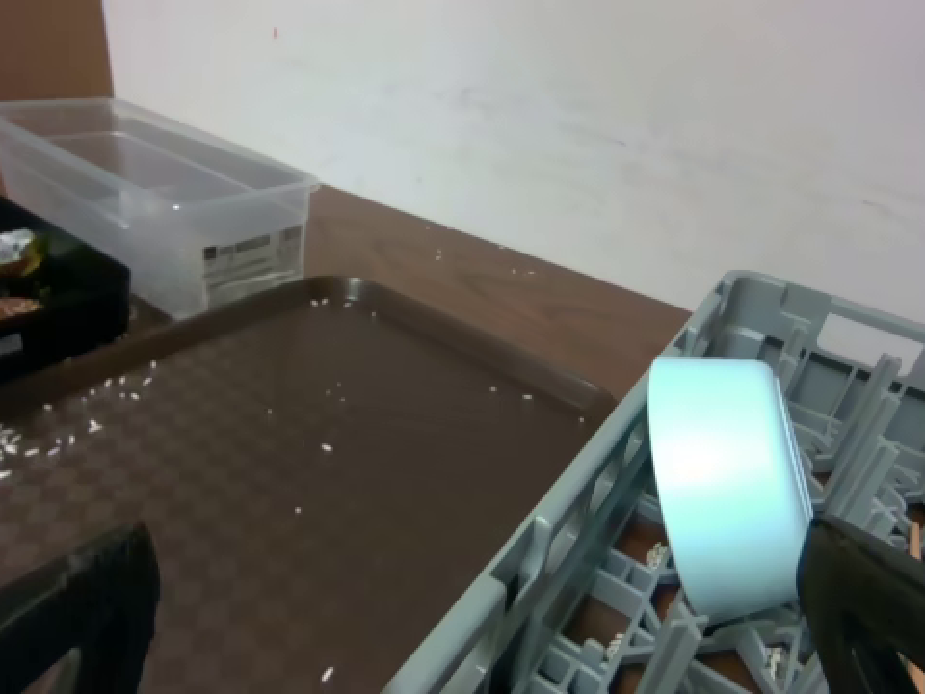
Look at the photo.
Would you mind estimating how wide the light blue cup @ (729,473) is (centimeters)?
about 5.3 centimeters
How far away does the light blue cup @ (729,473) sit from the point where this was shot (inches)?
about 9.0 inches
